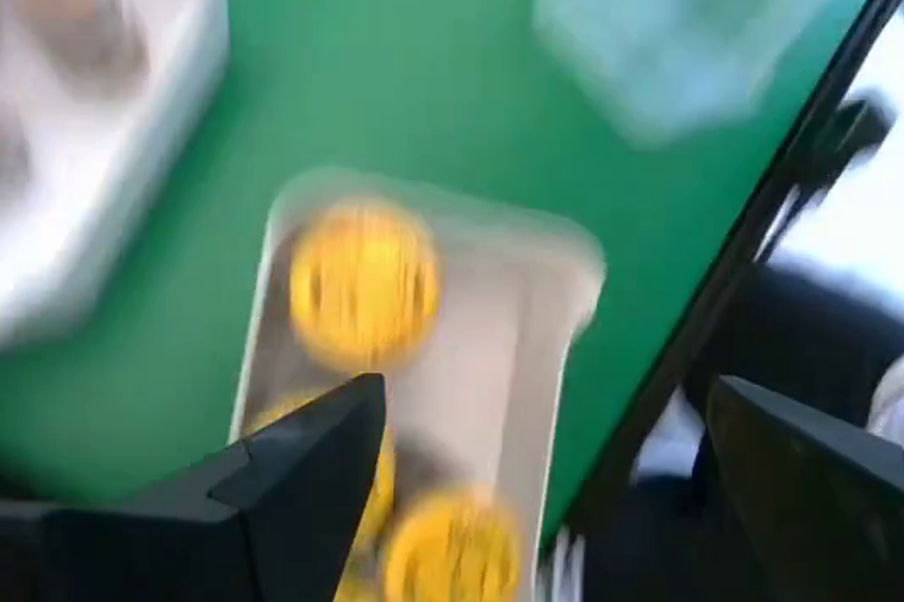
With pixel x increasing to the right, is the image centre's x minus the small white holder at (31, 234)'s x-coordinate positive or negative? positive
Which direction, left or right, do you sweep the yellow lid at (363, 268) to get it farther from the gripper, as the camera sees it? left
